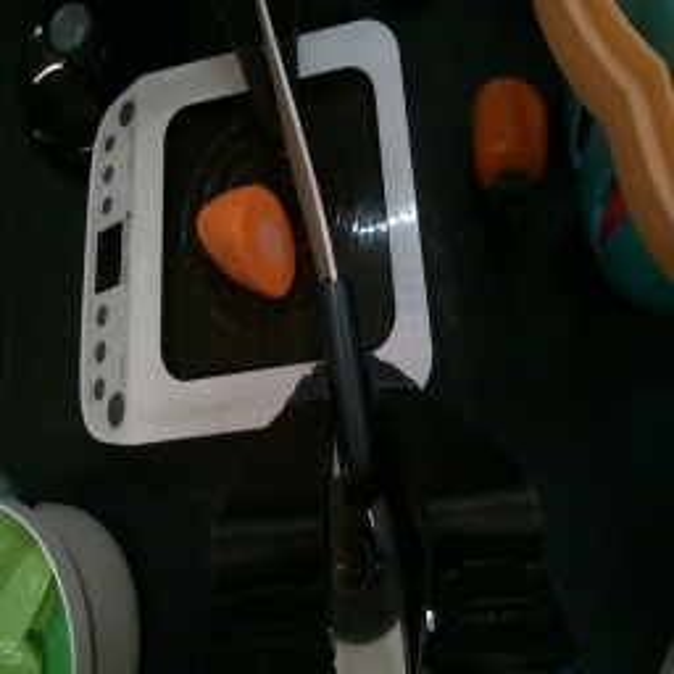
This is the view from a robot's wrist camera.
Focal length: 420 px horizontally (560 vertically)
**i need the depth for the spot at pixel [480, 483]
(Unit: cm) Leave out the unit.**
7.8

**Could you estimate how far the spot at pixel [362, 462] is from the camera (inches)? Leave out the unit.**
4.3

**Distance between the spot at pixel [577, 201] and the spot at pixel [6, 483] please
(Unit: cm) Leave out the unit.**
30.9

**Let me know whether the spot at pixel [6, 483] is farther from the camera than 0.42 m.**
No.

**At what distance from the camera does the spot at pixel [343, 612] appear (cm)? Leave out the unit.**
19.1

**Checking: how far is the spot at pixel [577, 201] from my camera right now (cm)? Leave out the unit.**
22.8

